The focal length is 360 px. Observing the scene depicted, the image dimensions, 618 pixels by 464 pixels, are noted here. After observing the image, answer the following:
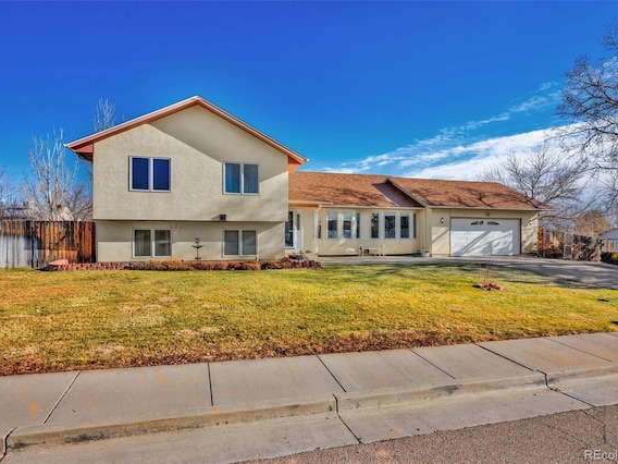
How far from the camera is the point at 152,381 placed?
408 centimetres

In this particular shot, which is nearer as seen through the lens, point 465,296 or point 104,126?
point 465,296

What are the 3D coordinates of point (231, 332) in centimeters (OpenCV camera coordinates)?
(-127, 165, 580)

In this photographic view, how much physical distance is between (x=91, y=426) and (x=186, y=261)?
470 inches

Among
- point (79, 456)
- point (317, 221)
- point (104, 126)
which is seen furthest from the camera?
point (104, 126)

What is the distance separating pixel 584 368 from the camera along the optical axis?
4.81 meters

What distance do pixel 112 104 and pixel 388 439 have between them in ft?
91.5

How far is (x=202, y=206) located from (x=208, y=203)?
260 millimetres

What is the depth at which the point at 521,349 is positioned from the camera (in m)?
5.55

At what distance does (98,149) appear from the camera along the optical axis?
13.6m

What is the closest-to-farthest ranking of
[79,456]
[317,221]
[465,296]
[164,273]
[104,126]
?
[79,456], [465,296], [164,273], [317,221], [104,126]

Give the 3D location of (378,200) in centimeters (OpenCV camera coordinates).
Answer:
(400, -180, 2062)

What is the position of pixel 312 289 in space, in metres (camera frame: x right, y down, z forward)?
(0.10, 1.52, 9.49)

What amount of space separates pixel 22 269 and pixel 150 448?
13.8 metres

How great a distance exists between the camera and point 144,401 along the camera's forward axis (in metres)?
3.63

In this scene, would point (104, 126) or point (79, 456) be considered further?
point (104, 126)

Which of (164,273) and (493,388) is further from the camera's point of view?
(164,273)

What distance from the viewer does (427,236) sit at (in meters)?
20.7

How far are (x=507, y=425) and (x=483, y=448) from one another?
61 centimetres

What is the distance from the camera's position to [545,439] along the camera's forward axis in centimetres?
334

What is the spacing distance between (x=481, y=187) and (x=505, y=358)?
2182 cm

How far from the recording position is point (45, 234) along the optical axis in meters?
14.2

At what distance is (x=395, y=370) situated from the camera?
4.57m
